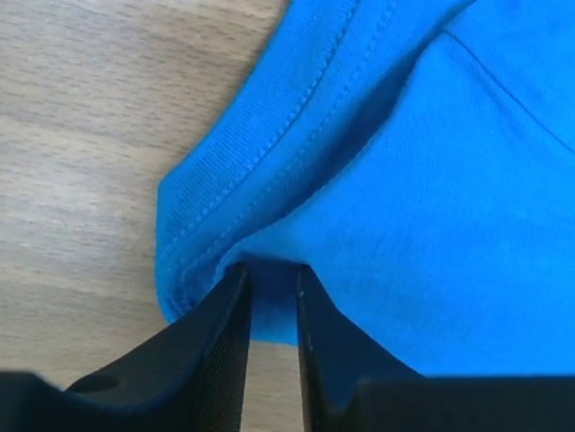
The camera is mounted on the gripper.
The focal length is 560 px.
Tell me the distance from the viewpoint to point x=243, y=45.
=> 13.6 cm.
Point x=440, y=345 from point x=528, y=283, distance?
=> roughly 3.1 cm
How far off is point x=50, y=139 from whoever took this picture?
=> The camera is 13.8 cm from point x=50, y=139.
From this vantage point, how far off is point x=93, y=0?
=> 12.9 cm.
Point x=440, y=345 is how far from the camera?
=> 16.7 cm from the camera.
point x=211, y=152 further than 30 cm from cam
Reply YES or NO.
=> NO
